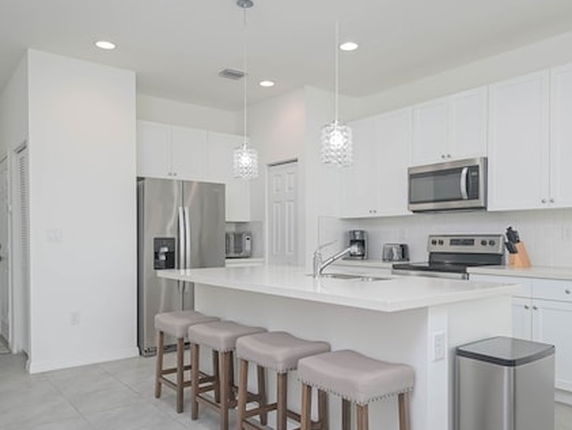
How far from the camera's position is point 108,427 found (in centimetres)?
288

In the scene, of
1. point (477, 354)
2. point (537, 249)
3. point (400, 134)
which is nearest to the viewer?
point (477, 354)

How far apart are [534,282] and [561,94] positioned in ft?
4.57

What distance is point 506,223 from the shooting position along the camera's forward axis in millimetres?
4177

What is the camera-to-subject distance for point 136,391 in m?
3.56

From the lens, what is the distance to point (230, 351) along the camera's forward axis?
2817 millimetres

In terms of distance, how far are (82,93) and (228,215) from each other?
2.11 metres

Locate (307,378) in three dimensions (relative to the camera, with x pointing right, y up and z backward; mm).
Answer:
(97, -726, -2094)

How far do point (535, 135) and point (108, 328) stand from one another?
402 centimetres

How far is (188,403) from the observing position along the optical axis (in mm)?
3301

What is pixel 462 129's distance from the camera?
166 inches

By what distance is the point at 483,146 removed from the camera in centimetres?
407

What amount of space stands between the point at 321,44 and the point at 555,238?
2.48m

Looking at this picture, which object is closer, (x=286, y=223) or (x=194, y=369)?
(x=194, y=369)

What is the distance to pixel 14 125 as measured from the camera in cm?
480

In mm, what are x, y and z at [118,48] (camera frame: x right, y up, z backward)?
(-1413, 1403, -4150)

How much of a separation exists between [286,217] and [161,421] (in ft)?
9.46

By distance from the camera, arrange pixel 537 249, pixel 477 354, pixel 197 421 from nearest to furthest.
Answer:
pixel 477 354 < pixel 197 421 < pixel 537 249

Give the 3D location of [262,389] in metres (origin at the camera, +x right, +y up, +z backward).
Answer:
(-0.14, -1.09, -2.96)

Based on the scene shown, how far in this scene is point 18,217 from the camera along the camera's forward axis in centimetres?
478

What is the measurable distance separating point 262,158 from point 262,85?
0.90 metres

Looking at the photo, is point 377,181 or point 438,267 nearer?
point 438,267
